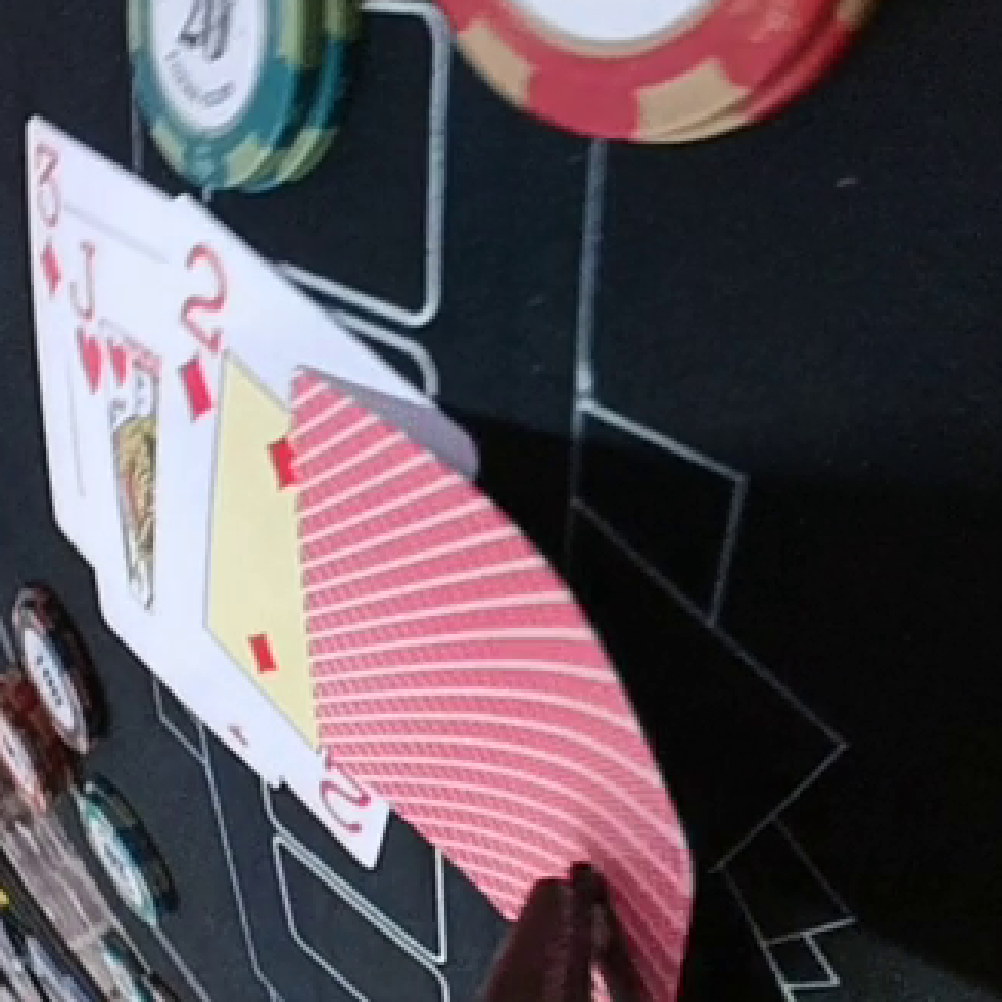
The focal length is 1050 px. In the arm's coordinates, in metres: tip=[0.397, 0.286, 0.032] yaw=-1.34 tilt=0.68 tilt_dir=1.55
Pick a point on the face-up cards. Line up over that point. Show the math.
Face-up cards: at (163, 445)
Going straight down, the gripper lands at: (628, 918)
Error right in the picture ≈ -0.101 m
Error up in the picture ≈ 0.025 m
Picture right, in the arm's axes = (cos(yaw), sin(yaw)) = (cos(-1.34), sin(-1.34)) = (0.229, -0.973)
Picture up, in the arm's axes = (-sin(yaw), cos(yaw)) = (0.973, 0.229)
Move = error right × picture right + error up × picture up = -0.101 × (0.229, -0.973) + 0.025 × (0.973, 0.229) = (0.001, 0.104) m
Goal = tip + move = (0.397, 0.286) + (0.001, 0.104) = (0.398, 0.390) m
Length of the move = √(0.001² + 0.104²) = 0.104 m
Lined up to begin with (within 0.02 m)? 0.104 ≥ 0.02, so no
